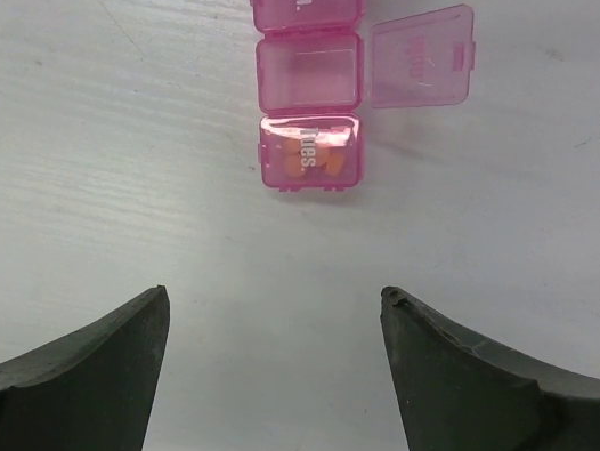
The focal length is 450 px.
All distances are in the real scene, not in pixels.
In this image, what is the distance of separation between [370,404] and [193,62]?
0.578ft

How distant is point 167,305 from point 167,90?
0.308 feet

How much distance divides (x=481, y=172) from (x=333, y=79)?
7.9 centimetres

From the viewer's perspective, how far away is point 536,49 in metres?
0.189

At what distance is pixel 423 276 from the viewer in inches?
8.03

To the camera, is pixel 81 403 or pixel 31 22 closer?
pixel 81 403

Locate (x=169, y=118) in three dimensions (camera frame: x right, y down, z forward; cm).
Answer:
(-5.6, -4.6, 19.0)

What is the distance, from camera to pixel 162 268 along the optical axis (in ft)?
0.658

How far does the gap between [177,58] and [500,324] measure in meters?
0.186

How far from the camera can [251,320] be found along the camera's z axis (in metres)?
0.206

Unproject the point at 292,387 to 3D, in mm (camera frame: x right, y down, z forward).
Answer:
(-4, 78, 212)

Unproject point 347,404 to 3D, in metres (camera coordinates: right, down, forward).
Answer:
(0.023, 0.087, 0.214)

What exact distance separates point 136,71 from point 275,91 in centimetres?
6.4

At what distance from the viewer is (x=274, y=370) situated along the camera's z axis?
0.689ft

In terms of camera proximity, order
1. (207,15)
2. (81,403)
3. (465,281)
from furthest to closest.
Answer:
(465,281) → (207,15) → (81,403)

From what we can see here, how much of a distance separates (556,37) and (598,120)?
0.039 meters

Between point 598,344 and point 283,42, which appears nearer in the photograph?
point 283,42

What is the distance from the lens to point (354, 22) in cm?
16.5

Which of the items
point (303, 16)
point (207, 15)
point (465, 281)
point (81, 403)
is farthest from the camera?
point (465, 281)

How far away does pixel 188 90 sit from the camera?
0.188 metres

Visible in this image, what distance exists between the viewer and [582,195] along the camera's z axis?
0.200m

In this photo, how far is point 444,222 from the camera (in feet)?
0.656

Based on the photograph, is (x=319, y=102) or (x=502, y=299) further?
(x=502, y=299)
